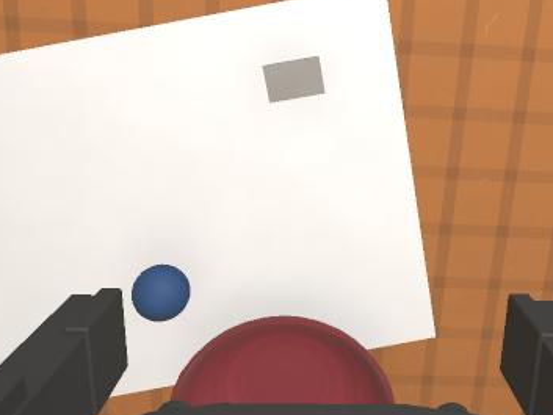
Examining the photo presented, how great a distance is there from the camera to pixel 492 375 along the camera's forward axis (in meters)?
0.430

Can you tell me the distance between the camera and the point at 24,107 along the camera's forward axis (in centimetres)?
38.5

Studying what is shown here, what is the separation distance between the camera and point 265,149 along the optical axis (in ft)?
1.254

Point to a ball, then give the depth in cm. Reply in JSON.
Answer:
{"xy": [160, 293], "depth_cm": 37.9}

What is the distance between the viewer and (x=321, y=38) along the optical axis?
0.355m

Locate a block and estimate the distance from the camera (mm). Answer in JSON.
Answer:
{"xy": [293, 79], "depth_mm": 331}

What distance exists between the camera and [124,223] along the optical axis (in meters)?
0.408

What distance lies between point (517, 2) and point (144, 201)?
315 mm

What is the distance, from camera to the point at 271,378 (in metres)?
0.438

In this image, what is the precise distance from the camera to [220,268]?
415 millimetres

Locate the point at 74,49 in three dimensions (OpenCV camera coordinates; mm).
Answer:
(-143, -114, 369)

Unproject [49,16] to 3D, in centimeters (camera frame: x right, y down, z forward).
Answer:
(-15.8, -13.5, 36.4)

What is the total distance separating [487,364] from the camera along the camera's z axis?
42.7 cm
